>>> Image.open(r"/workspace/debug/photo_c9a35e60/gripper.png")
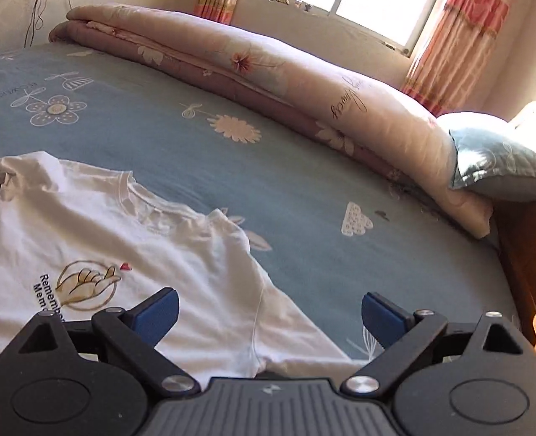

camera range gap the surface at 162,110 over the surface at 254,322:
39 centimeters
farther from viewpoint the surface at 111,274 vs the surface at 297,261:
The surface at 297,261
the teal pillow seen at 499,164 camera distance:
70 centimeters
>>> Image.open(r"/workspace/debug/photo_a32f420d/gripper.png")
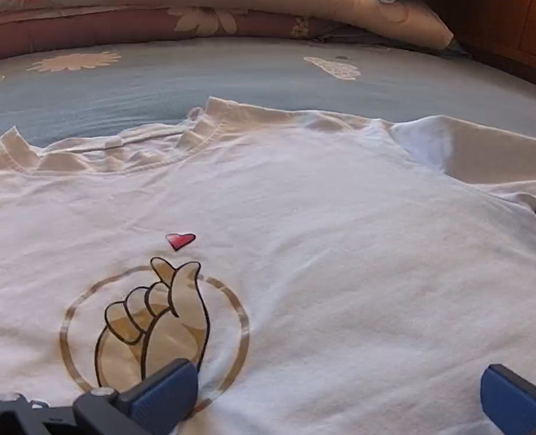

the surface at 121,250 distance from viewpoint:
20 centimeters
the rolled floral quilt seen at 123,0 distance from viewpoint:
71 centimeters
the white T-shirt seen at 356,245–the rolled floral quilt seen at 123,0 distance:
73 centimeters
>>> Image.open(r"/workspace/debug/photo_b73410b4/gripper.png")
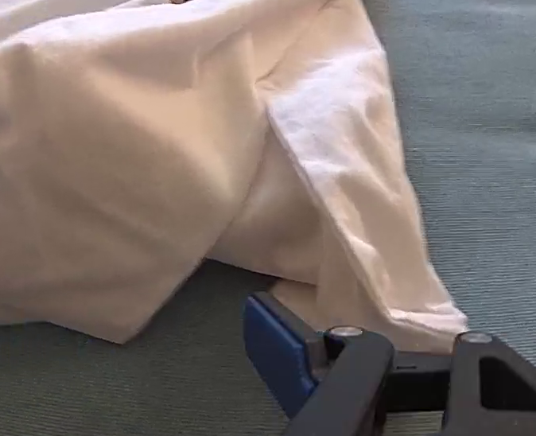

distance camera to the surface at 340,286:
20 centimeters
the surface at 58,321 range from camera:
22 centimeters
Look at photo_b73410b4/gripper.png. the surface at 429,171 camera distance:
27 centimeters
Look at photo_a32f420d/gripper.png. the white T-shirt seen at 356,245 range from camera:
21 centimeters
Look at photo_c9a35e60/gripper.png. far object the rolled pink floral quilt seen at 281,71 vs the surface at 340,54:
The surface at 340,54
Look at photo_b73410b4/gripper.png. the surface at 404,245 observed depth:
20 centimeters
